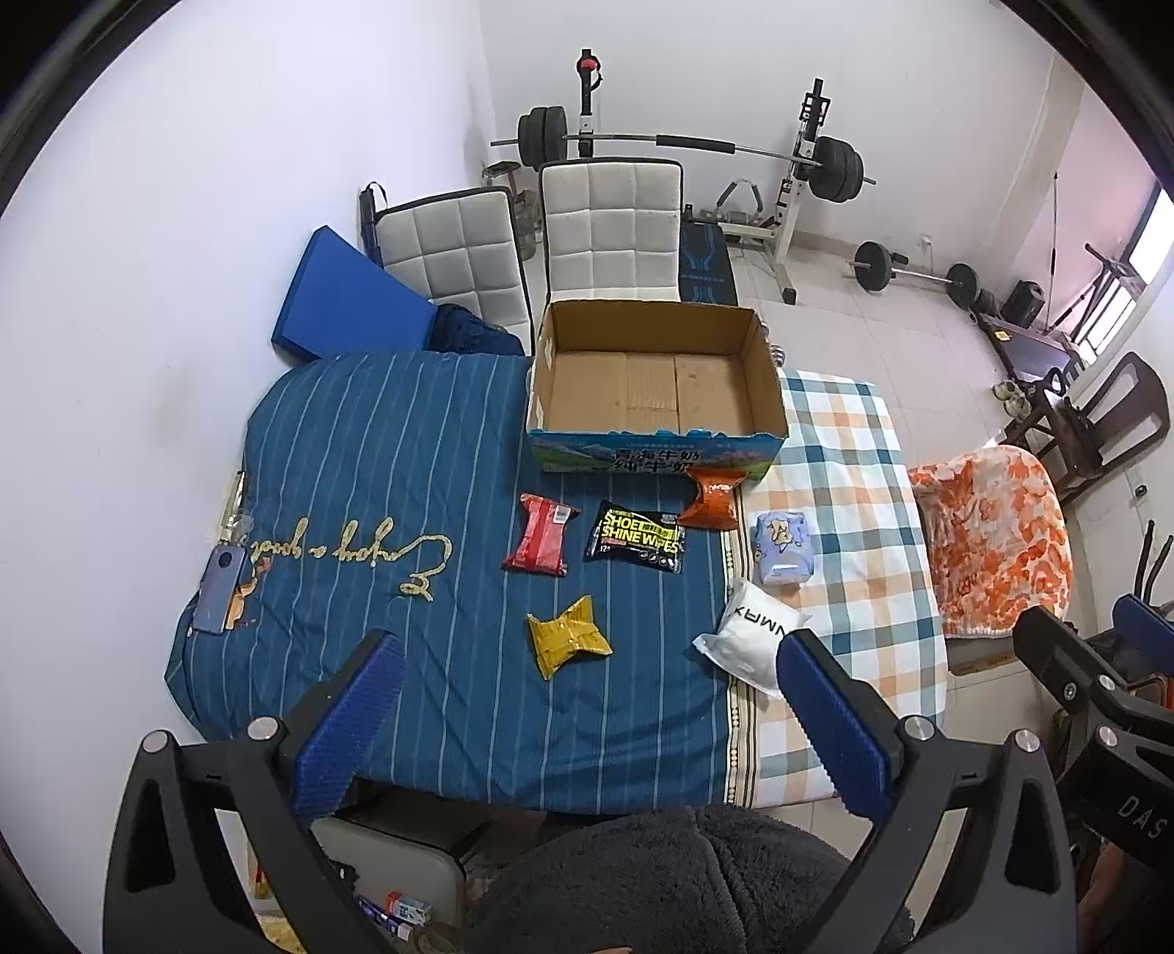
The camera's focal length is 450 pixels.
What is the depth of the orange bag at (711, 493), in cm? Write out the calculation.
True span ≈ 8.0 cm
Opposite edges: (706, 528), (716, 468)
Apparent span = √((716 - 706)² + (528 - 468)²) = 61 px
Distance from the camera = focal length × true span / apparent span = 450 × 8.0 / 61 = 59.0 cm
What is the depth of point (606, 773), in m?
0.45
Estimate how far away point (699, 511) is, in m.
0.57
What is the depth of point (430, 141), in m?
1.07
